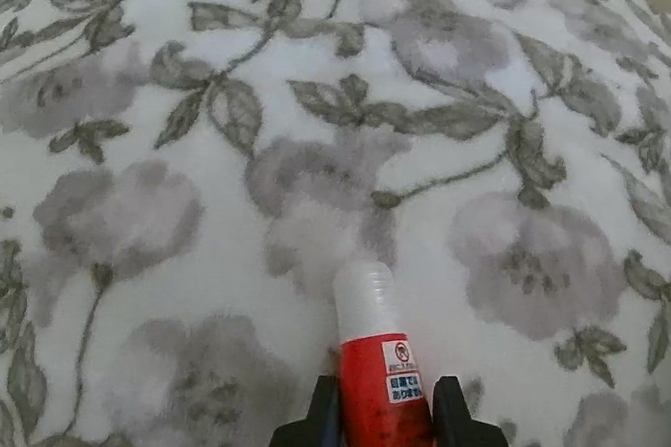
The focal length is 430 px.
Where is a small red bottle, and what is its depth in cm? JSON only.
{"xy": [386, 419], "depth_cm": 11.0}
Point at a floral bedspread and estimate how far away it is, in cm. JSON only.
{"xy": [118, 122], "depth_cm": 13.8}
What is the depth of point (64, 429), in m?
0.106
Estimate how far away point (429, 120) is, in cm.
16.3
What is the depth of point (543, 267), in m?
0.156
